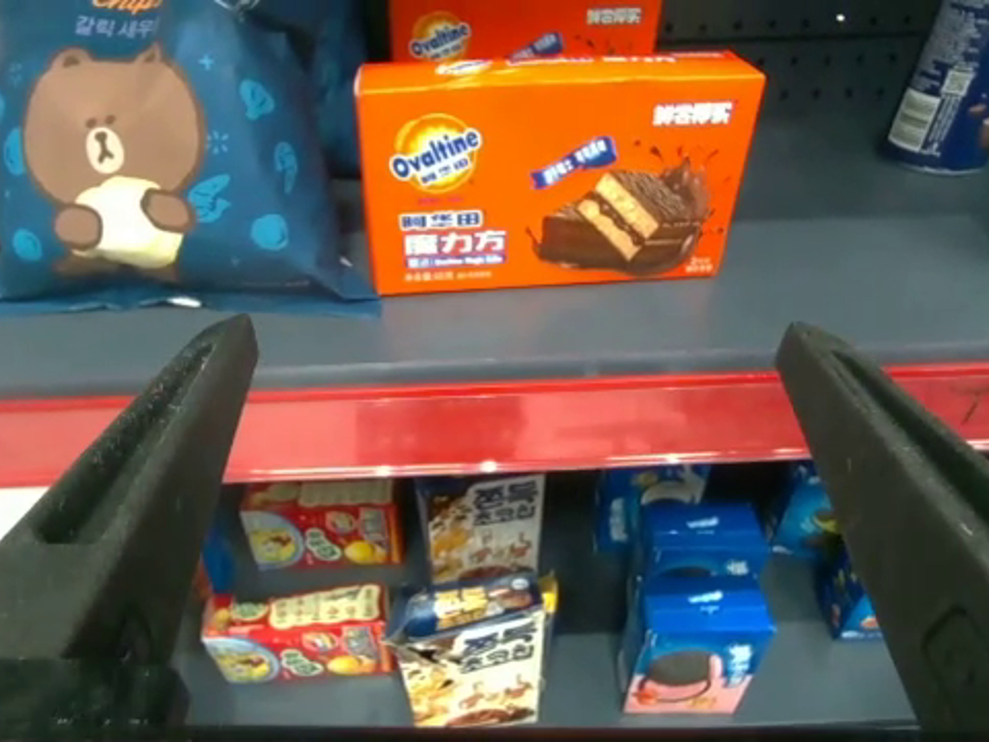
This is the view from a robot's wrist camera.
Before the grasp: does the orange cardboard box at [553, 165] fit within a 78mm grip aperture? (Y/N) N.
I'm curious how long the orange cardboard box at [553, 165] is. 172mm.
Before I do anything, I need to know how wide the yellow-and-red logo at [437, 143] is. 34mm.
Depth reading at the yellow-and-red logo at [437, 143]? 288mm.
